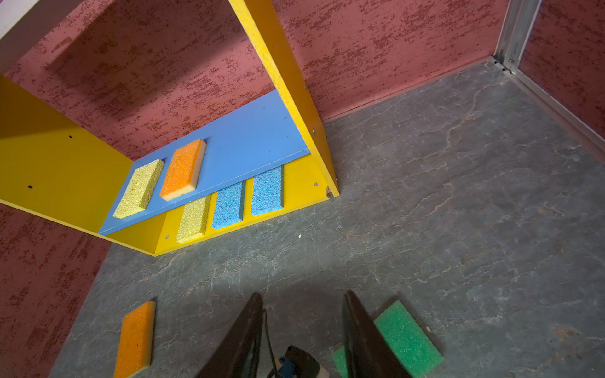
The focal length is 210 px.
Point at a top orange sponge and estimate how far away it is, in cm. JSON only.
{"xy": [179, 181], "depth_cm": 38.7}
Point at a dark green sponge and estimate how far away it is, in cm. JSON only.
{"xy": [419, 356], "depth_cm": 25.1}
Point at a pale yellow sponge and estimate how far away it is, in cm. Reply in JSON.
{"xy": [192, 229], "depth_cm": 51.8}
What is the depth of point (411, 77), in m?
0.506
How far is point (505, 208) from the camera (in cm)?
30.6
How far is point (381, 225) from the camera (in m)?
0.365
